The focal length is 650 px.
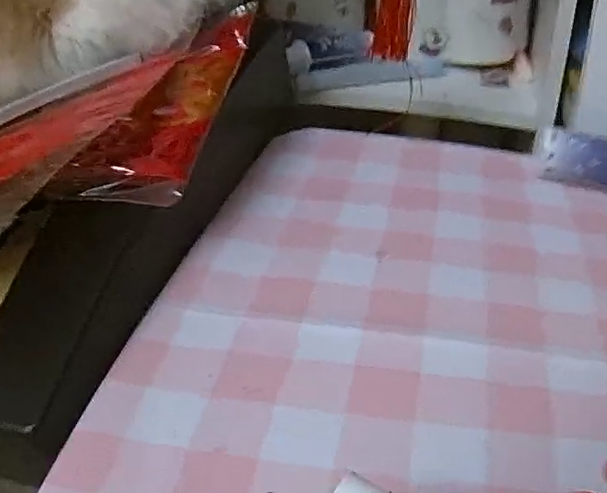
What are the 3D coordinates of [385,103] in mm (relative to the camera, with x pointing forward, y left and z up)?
(518, -62, 117)

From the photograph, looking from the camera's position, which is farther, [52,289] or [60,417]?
[52,289]

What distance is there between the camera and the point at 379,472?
21.6 cm

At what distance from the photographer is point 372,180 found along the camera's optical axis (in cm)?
39.9

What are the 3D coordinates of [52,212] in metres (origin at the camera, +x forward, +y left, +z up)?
(0.313, 0.126, 0.022)

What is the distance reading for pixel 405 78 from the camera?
21.92 inches

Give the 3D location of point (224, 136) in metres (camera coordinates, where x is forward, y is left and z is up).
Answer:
(0.378, 0.047, 0.065)

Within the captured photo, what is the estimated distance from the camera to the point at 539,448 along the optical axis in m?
0.221

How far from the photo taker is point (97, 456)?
0.227m

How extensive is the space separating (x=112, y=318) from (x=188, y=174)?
0.265ft

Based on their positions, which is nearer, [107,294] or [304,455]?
[304,455]

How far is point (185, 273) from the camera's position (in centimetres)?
32.1

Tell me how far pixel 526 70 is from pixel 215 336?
427mm

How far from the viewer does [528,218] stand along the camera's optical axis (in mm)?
362

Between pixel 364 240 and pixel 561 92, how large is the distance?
235 mm

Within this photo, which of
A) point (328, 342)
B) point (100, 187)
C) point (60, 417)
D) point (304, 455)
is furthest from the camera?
point (100, 187)

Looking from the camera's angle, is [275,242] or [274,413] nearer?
[274,413]

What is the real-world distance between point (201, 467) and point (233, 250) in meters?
0.138

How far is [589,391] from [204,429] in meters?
0.156

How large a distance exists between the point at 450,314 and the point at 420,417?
0.066 meters

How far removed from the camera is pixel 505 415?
0.774ft

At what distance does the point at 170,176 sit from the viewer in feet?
1.033

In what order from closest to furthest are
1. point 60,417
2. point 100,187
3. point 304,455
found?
point 304,455, point 60,417, point 100,187
